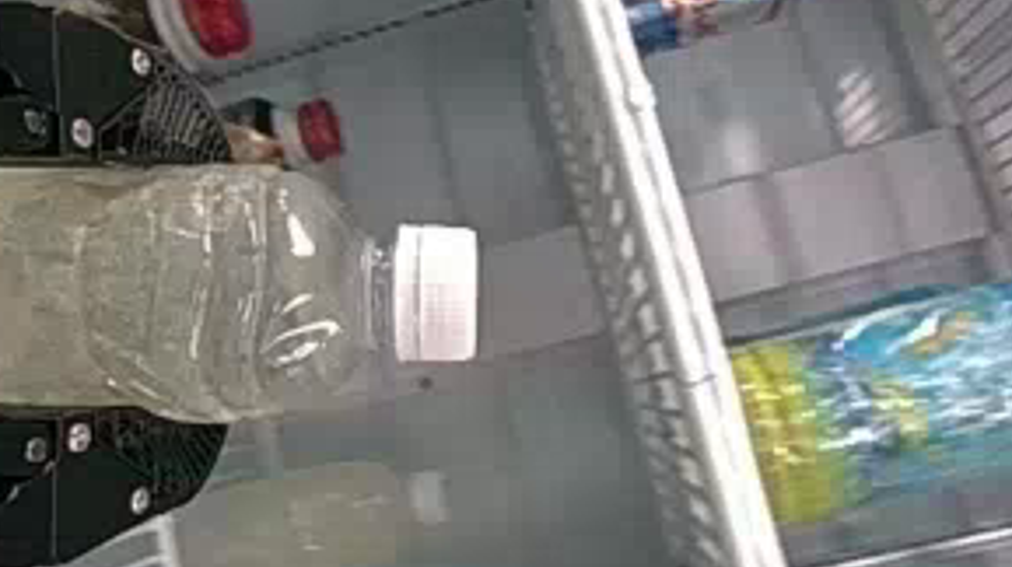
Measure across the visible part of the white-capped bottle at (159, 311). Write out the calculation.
Actual size ≈ 4.7 cm
Opposite edges: (159, 169), (159, 411)
Size in pixels = 411 − 169 = 242 px
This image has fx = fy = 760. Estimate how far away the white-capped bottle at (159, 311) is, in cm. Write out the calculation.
Depth = focal length × actual size / size in pixels = 760 × 4.7 / 242 = 14.8 cm
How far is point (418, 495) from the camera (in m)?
0.423
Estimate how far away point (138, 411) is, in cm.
15.0
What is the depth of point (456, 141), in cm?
62.2
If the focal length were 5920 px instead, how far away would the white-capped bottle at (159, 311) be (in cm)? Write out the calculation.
Depth = focal length × actual size / size in pixels = 5920 × 4.7 / 242 = 115.0 cm
